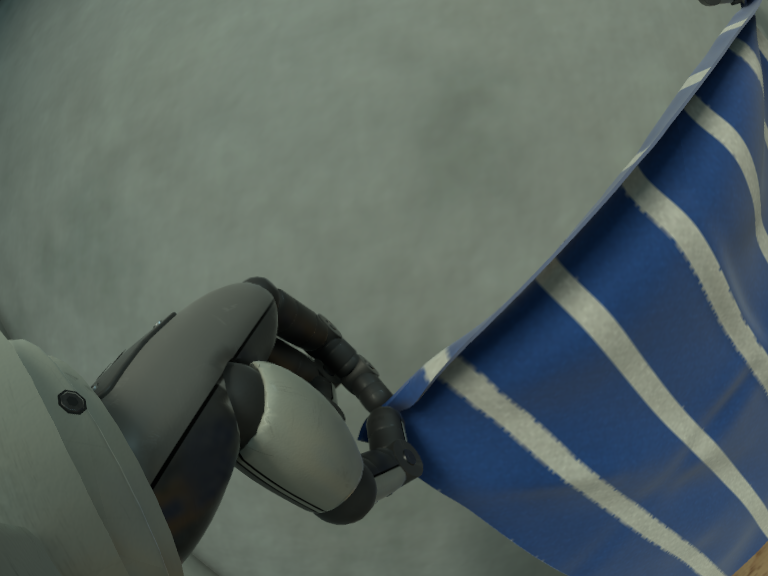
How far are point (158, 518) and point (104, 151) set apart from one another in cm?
63.3

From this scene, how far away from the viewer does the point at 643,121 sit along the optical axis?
39.3cm

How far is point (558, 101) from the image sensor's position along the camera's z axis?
0.404 meters

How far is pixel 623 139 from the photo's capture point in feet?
1.313

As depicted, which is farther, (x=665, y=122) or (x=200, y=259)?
(x=200, y=259)

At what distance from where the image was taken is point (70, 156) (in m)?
0.479

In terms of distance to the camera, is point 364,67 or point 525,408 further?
point 364,67

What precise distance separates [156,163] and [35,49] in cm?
49.5

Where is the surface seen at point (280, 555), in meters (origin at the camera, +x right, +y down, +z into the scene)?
(-0.170, 0.439, 0.528)

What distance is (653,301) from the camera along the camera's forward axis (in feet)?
0.409

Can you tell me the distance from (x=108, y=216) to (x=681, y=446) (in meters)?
0.675

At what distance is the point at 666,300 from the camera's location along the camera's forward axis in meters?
0.125

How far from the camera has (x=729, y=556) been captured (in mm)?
141

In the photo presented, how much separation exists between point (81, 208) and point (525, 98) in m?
0.658

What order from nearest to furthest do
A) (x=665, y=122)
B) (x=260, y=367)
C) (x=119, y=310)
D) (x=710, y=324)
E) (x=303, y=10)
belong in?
1. (x=260, y=367)
2. (x=665, y=122)
3. (x=710, y=324)
4. (x=303, y=10)
5. (x=119, y=310)

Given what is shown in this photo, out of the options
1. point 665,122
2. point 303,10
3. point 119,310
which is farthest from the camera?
point 119,310

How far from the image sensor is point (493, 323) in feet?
0.451

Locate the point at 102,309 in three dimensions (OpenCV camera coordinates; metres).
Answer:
(-0.437, 0.033, 0.503)

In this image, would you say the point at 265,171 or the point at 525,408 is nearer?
the point at 525,408

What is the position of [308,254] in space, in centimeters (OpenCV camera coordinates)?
(-8.9, -4.0, 45.8)

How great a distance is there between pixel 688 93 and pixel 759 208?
2.89 inches

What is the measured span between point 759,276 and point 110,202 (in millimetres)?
696

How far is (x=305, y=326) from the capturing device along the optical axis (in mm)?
132
